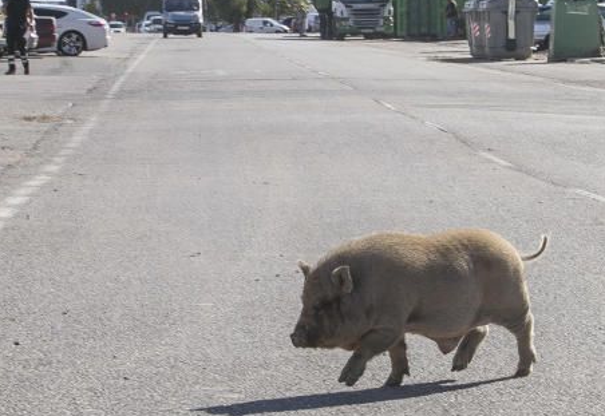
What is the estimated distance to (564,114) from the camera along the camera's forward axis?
24.5 m

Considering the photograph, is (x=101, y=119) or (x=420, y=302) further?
(x=101, y=119)

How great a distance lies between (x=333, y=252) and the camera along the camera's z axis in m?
6.51

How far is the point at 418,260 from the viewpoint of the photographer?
21.1 feet

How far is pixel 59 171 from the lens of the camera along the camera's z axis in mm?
16003

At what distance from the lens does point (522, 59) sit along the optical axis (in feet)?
158

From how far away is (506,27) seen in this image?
48280 millimetres

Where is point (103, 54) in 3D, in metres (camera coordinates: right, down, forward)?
(-5.69, -4.41, 53.15)

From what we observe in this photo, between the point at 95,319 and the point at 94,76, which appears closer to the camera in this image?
the point at 95,319

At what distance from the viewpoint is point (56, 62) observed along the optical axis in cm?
4552

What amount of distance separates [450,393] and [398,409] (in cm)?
34

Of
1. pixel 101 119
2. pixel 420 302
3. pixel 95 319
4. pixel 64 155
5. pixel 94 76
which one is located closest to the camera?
pixel 420 302

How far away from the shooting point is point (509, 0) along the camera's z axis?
4775cm

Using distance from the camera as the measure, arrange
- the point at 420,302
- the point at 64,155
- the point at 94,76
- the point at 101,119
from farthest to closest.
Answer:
the point at 94,76
the point at 101,119
the point at 64,155
the point at 420,302

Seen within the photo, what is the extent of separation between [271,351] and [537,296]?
191 cm

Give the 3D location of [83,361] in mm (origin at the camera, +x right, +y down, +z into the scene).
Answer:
(-839, 590, 7147)

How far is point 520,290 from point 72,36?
45114 mm

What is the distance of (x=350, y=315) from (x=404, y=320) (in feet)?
0.63

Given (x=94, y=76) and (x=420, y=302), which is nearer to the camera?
(x=420, y=302)

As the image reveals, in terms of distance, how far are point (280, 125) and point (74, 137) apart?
8.58ft

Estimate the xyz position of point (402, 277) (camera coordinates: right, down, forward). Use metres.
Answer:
(0.34, 0.23, 6.34)

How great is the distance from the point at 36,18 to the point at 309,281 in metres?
44.0

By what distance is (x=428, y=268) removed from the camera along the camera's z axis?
642 cm
